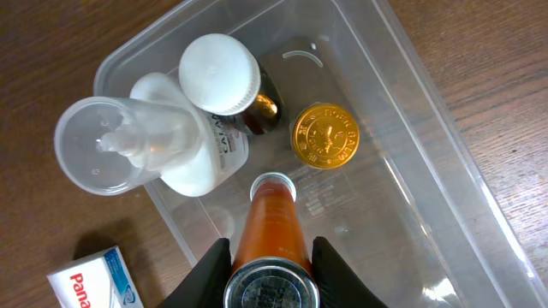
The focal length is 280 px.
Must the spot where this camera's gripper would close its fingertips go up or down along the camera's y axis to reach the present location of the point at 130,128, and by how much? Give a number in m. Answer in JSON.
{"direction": "up", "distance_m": 0.042}

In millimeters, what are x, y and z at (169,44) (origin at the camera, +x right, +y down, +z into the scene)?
(-85, -89, 223)

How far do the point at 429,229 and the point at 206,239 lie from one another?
0.18 m

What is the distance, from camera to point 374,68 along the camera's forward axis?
0.21 meters

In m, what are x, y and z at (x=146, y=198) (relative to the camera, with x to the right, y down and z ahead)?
(-0.110, 0.038, 0.237)

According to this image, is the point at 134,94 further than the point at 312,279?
Yes

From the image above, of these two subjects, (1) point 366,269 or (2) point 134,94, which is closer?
(2) point 134,94

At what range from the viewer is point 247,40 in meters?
0.22

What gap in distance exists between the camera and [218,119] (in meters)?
0.14

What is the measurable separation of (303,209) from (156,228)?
128mm

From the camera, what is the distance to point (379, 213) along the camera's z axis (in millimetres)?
222

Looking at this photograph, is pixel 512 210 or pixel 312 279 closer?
pixel 312 279

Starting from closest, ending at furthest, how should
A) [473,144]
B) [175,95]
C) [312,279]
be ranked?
[312,279] < [175,95] < [473,144]

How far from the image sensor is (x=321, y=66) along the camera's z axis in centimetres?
21.5

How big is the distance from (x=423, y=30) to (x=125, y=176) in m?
0.22

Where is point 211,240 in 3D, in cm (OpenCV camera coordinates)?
(-5.4, 7.3, 23.6)

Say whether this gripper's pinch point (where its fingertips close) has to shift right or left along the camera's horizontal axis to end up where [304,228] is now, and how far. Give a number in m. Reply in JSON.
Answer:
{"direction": "right", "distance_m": 0.025}

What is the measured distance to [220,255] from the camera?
8.0cm

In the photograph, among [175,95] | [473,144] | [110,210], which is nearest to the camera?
[175,95]

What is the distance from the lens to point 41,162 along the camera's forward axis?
0.24 metres

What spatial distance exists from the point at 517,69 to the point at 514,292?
0.17 metres

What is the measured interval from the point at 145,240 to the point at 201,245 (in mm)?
50

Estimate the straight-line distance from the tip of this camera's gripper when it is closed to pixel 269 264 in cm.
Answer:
2.5

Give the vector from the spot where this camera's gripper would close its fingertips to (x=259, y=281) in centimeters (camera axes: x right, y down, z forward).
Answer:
(-0.3, -0.1, -2.4)

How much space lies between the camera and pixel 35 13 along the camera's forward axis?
23.0 cm

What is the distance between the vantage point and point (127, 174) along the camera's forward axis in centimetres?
9.1

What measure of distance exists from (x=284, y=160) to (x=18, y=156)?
0.23m
